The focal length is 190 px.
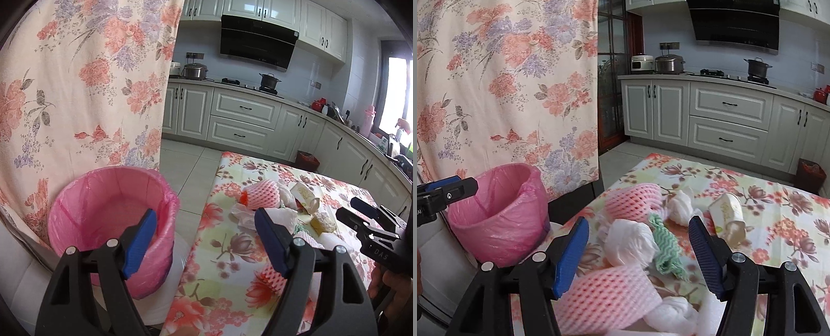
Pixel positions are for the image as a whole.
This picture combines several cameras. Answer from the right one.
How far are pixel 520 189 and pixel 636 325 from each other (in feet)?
0.955

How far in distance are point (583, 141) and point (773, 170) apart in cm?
160.2

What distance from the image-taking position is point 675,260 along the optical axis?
225mm

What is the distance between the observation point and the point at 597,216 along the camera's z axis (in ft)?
1.159

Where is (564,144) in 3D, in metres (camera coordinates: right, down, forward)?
(-0.215, -0.083, 0.659)

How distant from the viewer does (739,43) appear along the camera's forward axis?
4.317ft

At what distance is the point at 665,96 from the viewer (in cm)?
167.4

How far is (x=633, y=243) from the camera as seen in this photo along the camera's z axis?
0.703 ft

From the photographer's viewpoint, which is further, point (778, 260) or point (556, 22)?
point (556, 22)

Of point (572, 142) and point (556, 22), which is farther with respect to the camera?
point (572, 142)

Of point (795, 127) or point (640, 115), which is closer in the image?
point (795, 127)

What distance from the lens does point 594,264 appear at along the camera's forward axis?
0.261 metres

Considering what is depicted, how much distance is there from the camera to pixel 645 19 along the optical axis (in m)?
1.855

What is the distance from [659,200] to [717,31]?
78.14 inches

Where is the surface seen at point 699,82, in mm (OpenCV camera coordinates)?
(637, -743, 1420)

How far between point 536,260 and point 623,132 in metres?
2.295

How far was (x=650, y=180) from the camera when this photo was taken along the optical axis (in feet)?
1.444

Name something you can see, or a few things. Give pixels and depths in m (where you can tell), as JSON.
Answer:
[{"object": "crumpled white tissue", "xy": [628, 241], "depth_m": 0.219}, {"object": "green scrap", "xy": [664, 247], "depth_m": 0.239}, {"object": "small cream carton", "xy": [728, 216], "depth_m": 0.256}, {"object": "flowered tablecloth", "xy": [820, 247]}]
